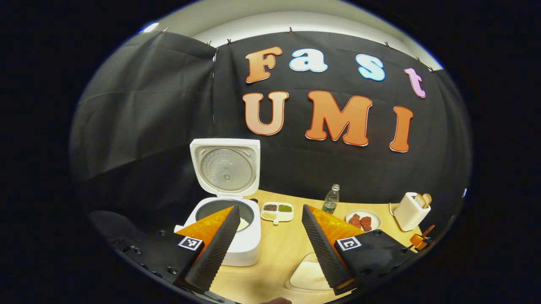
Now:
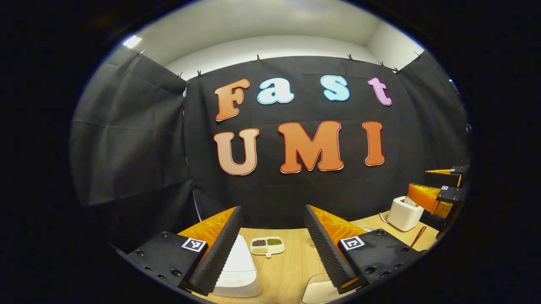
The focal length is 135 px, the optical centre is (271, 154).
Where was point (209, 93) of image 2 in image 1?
[240, 58]
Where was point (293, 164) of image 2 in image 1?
[319, 131]
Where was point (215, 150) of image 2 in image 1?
[243, 109]
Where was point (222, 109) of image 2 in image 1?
[252, 72]
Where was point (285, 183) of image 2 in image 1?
[308, 149]
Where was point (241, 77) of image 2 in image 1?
[273, 45]
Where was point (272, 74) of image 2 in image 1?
[306, 45]
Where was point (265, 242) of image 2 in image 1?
[276, 208]
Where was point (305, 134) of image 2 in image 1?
[335, 104]
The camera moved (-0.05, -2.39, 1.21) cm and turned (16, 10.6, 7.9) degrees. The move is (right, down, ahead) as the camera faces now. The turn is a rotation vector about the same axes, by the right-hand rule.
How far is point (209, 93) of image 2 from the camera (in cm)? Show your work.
In image 1: (240, 58)
Lens distortion: too large to triangulate
Estimated depth ≈ 93.3 cm
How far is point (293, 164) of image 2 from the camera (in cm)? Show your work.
In image 1: (319, 131)
Lens distortion: small
Without the rotation = (319, 131) rotated by (-16, -10.6, -7.9) degrees = (291, 165)
Parallax in x = 291 - 293 = -2 px, too small to triangulate
Estimated depth ≈ 73.7 cm
